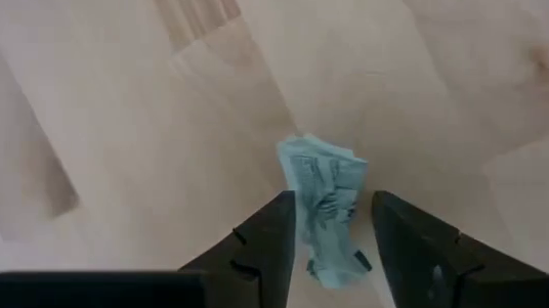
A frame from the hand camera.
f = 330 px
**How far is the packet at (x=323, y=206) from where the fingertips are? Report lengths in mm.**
4 millimeters.

